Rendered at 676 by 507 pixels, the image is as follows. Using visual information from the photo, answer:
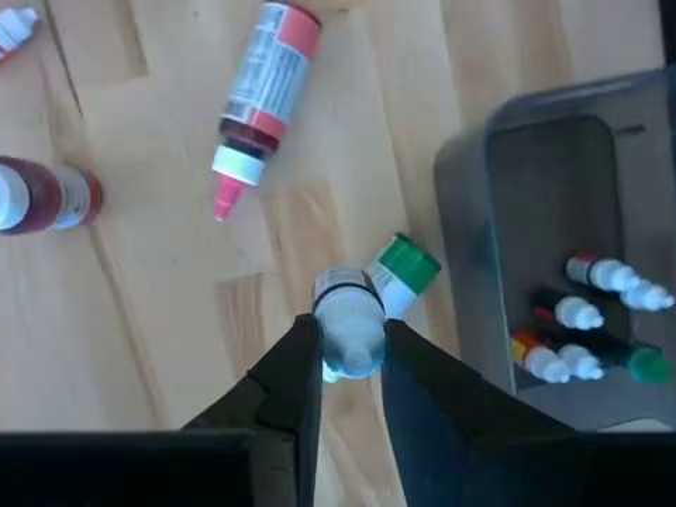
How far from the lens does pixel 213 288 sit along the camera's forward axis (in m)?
0.278

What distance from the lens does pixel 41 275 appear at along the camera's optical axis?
25.9cm

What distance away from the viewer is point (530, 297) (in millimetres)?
314

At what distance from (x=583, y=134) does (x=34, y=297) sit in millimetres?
359

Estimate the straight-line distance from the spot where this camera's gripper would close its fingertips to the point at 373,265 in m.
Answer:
0.165

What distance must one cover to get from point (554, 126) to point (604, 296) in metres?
0.121

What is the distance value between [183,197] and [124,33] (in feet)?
0.321

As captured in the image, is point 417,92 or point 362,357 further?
point 417,92

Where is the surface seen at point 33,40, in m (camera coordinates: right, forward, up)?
(-0.171, 0.243, 0.120)

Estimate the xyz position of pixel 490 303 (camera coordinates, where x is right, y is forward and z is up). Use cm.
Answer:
(8.1, 24.7, -2.7)

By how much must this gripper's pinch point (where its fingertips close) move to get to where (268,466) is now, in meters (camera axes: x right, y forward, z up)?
(-0.009, -0.068, 0.000)

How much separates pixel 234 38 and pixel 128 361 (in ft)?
0.672

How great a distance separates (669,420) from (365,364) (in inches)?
13.96

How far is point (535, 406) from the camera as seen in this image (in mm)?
323

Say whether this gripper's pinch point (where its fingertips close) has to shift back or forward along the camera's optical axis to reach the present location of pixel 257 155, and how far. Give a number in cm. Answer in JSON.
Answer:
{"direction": "forward", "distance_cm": 13.5}

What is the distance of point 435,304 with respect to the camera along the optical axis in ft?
0.998

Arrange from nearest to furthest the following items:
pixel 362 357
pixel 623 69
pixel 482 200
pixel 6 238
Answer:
pixel 362 357 < pixel 482 200 < pixel 6 238 < pixel 623 69

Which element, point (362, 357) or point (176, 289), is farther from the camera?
point (176, 289)

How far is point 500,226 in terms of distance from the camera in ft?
0.997

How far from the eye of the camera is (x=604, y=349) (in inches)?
11.37

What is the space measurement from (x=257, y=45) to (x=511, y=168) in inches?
6.88

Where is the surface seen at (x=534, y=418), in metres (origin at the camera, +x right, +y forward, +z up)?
(0.026, 0.063, -0.022)

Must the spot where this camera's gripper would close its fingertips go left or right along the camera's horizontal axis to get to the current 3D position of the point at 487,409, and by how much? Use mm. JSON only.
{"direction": "right", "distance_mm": 18}

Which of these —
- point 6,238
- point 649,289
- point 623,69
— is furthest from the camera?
point 623,69

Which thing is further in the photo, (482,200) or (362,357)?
(482,200)

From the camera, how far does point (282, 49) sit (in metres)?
0.235

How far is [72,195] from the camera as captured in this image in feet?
0.710
